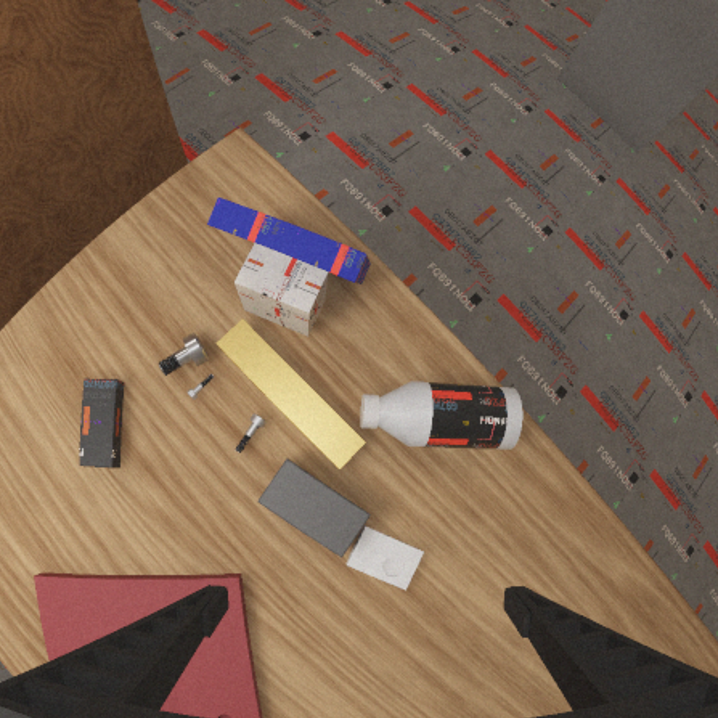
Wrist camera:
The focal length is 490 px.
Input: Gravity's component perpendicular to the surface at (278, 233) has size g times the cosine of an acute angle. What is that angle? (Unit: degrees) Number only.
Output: 22
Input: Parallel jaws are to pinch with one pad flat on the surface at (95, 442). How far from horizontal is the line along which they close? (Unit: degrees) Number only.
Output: 90
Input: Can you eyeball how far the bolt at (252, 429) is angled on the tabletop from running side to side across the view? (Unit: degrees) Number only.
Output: 57
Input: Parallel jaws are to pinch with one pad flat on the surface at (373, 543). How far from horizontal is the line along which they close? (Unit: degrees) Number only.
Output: 90
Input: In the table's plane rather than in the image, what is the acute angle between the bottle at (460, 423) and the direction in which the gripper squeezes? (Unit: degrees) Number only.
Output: 2
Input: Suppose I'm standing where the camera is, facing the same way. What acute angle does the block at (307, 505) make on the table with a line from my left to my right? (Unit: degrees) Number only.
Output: 34
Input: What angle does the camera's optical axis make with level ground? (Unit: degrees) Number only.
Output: 76
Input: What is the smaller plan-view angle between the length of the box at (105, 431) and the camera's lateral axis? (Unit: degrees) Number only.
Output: 90
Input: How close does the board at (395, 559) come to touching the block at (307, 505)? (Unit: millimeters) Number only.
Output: 7
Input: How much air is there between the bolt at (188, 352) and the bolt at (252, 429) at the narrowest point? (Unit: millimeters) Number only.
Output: 65
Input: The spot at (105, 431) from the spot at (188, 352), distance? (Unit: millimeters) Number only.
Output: 109
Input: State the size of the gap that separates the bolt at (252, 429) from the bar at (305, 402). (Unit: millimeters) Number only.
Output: 16
